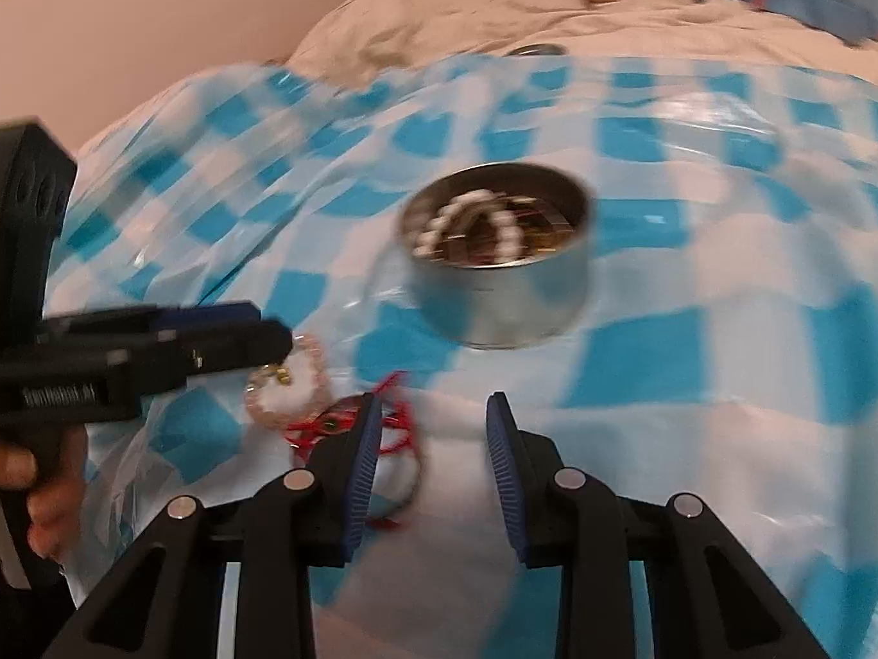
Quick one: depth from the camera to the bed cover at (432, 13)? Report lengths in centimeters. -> 67.1 centimeters.
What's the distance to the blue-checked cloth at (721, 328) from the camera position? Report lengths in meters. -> 0.122 meters.
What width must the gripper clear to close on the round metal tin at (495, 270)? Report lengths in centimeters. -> 8.1 centimeters.
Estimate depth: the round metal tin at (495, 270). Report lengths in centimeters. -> 15.1 centimeters.
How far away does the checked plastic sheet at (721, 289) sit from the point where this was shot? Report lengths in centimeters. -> 13.5 centimeters.
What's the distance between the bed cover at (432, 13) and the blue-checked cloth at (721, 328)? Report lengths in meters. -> 0.851 meters.
